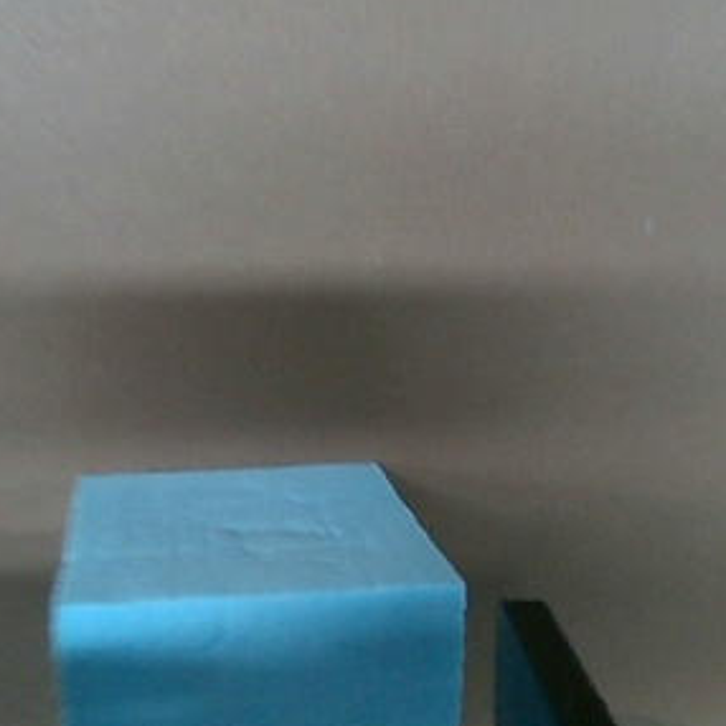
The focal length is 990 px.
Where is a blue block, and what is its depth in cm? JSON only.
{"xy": [255, 623], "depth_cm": 13.4}
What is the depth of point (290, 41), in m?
0.177
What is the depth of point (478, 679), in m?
0.194
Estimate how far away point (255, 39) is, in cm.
17.6
